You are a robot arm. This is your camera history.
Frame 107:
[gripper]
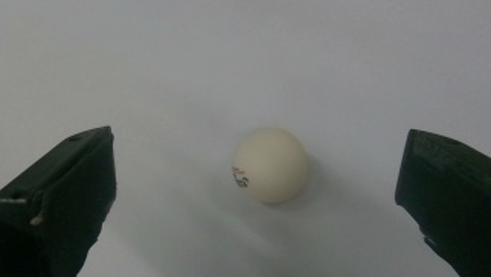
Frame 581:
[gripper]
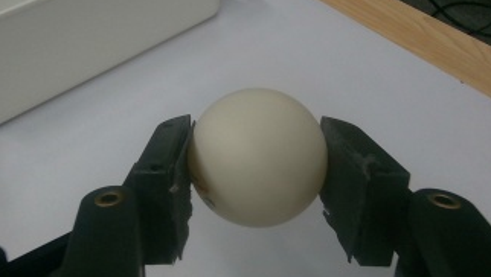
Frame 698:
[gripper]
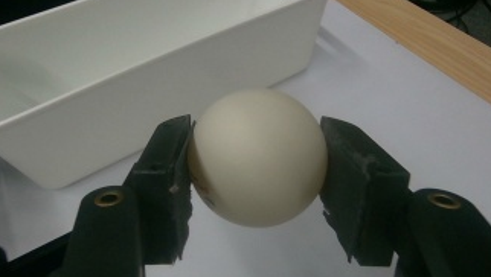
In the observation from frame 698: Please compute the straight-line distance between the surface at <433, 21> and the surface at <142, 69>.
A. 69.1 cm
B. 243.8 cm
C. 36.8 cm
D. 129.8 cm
C
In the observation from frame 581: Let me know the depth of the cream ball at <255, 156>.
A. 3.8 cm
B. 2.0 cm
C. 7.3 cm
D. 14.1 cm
C
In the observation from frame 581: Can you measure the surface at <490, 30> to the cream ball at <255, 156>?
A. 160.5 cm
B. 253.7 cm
A
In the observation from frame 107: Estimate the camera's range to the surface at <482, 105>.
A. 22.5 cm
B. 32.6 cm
A
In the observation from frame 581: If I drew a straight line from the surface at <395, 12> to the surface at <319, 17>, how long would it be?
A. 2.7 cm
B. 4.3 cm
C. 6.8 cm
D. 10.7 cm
D
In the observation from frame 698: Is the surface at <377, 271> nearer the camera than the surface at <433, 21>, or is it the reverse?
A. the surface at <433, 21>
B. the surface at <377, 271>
B
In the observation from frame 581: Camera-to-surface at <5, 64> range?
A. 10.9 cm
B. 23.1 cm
B
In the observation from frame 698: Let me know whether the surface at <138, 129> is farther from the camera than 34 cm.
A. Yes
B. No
B
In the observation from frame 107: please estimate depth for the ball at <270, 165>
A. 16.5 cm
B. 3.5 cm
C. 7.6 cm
A
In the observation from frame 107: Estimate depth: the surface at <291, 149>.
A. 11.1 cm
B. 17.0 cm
B
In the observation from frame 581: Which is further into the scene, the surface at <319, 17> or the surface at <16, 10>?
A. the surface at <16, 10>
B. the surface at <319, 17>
B
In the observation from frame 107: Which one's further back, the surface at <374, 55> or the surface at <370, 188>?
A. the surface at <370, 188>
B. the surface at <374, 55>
B
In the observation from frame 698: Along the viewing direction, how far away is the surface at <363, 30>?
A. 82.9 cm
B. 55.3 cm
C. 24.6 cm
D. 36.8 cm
D
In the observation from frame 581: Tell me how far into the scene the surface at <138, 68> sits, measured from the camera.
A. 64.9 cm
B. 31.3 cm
B
